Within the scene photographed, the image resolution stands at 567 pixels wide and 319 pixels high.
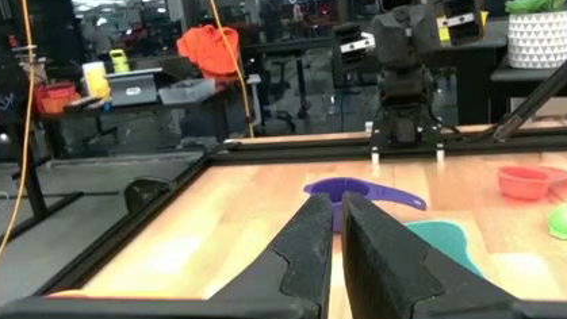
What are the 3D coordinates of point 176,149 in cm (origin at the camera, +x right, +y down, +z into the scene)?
(-90.2, -9.0, 372.7)

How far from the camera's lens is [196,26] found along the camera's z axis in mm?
3507

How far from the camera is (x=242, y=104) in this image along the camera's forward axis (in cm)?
277.9

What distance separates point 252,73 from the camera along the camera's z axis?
335.4 cm

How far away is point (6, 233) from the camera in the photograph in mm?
2788

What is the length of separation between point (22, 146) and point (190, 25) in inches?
64.88

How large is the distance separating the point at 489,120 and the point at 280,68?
8.912 ft

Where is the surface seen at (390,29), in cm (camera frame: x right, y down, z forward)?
(13.2, -16.1, 52.9)

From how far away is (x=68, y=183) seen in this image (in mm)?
3580

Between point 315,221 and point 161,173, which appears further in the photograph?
point 161,173

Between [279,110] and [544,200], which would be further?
[279,110]

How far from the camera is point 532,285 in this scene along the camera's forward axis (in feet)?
1.303

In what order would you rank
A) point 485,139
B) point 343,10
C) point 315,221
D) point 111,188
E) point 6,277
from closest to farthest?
point 315,221 < point 485,139 < point 343,10 < point 6,277 < point 111,188

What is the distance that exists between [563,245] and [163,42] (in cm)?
361.0

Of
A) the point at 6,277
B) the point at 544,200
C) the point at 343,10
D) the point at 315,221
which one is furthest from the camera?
the point at 6,277

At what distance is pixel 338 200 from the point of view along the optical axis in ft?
1.718

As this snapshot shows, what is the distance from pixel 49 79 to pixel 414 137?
2.419 metres

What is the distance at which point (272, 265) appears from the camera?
0.069 m

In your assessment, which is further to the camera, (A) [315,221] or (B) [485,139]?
(B) [485,139]

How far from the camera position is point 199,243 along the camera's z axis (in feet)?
1.830

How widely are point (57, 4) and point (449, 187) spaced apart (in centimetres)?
393.5

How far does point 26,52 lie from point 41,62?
9.3 cm

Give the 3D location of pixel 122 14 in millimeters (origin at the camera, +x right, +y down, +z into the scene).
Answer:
(-1348, -1219, 3615)
